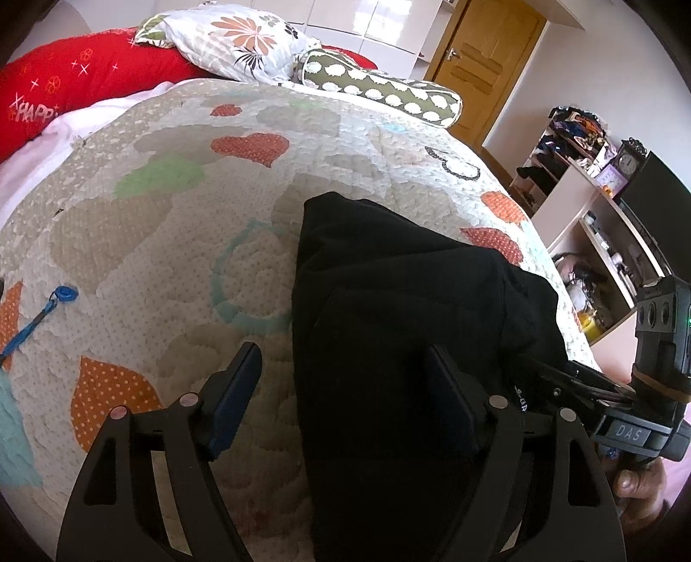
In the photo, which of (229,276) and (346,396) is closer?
(346,396)

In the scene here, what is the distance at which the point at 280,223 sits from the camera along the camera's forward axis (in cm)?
19.2

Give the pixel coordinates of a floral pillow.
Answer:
(242, 39)

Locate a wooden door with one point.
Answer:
(488, 56)

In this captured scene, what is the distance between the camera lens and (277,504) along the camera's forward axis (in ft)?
0.28

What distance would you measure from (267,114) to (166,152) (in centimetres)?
16.7

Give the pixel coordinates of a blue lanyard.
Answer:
(39, 320)

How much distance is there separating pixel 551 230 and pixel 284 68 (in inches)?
62.00

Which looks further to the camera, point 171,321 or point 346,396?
point 171,321

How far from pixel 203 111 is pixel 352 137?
22.9 centimetres

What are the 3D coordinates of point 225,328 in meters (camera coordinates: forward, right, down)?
(0.133, -0.063, 0.025)

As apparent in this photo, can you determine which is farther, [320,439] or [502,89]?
[502,89]

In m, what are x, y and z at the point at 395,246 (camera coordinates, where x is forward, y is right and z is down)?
(0.141, 0.029, -0.019)

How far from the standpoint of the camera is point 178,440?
51mm

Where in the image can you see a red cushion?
(87, 73)

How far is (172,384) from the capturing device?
0.10m

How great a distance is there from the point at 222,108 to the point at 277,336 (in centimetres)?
36.9

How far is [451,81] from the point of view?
1.94 m

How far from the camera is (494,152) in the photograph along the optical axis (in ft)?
7.76

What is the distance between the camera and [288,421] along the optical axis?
0.372 ft

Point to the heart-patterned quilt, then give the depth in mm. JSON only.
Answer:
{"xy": [172, 241], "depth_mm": 156}

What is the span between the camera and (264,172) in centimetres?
23.2

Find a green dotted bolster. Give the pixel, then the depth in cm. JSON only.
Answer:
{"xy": [380, 87], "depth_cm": 48.8}
